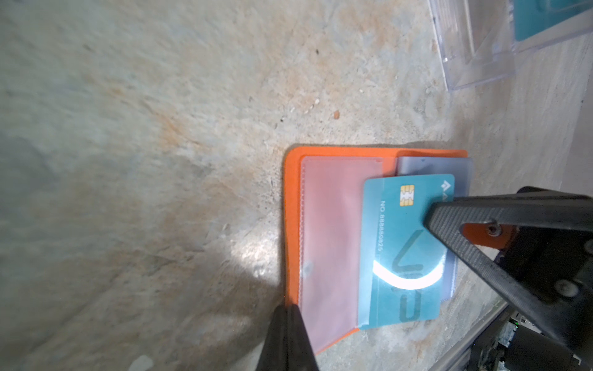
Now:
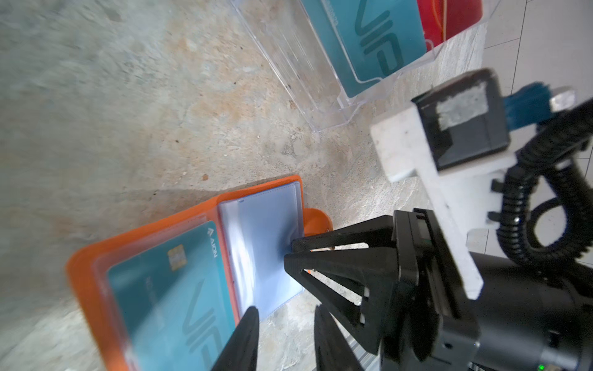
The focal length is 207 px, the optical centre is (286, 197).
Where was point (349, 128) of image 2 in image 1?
[477, 98]
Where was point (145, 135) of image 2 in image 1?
[286, 29]
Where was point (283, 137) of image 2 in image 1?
[419, 88]
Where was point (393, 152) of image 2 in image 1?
moved
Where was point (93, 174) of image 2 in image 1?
[220, 66]
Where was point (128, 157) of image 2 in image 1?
[262, 54]
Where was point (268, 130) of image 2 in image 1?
[407, 72]
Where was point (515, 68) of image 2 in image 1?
out of view
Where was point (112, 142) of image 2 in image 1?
[249, 25]
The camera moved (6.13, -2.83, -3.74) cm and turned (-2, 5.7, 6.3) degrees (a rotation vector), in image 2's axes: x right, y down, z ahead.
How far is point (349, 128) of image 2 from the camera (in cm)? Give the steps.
In image 1: (477, 98)
Lens distortion: small, but non-square pixels can throw off triangulation
Estimated depth ≈ 21.3 cm
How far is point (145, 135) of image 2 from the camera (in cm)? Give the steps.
In image 1: (286, 29)
Lens distortion: small, but non-square pixels can throw off triangulation
Estimated depth ≈ 11.1 cm
